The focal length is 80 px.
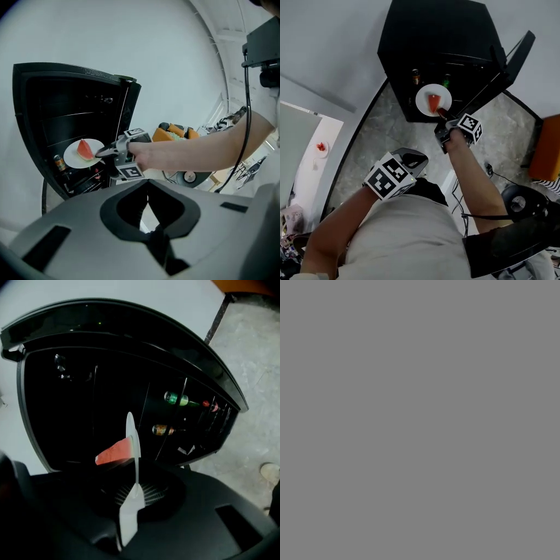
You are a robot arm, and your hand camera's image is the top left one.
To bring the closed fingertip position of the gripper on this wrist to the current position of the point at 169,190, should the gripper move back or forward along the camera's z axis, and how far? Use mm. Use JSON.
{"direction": "back", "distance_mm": 39}

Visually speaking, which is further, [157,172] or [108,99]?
[157,172]

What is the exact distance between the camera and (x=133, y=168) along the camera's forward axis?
0.590ft

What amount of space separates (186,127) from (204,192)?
7.994 feet

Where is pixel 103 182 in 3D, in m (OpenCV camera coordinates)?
(-0.361, 0.417, 0.732)

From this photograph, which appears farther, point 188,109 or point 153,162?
point 188,109

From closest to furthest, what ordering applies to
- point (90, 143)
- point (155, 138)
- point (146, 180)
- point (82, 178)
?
1. point (146, 180)
2. point (90, 143)
3. point (82, 178)
4. point (155, 138)

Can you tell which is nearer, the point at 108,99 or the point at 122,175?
the point at 122,175

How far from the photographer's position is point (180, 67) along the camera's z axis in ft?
3.200

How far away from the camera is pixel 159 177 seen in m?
1.291

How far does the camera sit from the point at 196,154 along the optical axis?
0.534 ft

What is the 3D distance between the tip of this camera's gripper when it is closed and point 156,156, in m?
0.084

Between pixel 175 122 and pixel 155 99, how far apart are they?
88.6cm

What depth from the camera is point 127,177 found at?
0.202m

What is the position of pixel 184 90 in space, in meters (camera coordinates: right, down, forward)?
(0.850, -0.975, 1.306)

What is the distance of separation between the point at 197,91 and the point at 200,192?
2242 millimetres

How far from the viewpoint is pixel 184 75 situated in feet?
3.571

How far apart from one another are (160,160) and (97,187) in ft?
2.749

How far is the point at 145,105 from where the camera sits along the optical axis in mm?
1160

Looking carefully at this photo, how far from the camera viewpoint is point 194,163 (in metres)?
0.166

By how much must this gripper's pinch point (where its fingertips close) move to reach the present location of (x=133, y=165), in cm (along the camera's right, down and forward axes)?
(-3.4, 0.3, 6.7)

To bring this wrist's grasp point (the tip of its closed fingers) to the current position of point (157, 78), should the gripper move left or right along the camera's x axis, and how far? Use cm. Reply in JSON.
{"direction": "right", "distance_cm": 20.1}

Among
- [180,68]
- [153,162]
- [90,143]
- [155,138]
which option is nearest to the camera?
[153,162]

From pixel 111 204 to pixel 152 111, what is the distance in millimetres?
1360

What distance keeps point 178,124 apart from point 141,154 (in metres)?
1.995

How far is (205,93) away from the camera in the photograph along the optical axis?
66.08 inches

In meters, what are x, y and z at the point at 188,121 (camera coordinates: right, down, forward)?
(1.341, -0.533, 2.041)
